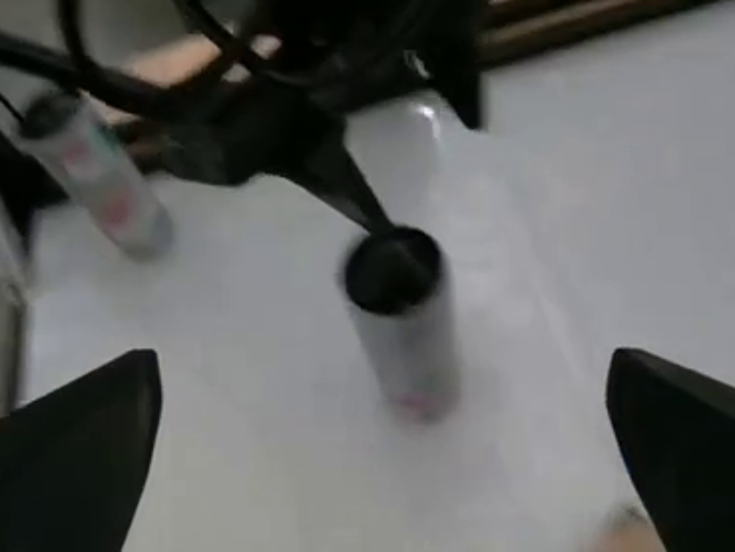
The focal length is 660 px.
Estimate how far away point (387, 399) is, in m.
0.461
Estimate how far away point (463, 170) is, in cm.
55.2
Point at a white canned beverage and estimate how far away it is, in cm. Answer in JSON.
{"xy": [64, 138], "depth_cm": 45.9}
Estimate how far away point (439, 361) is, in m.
0.371
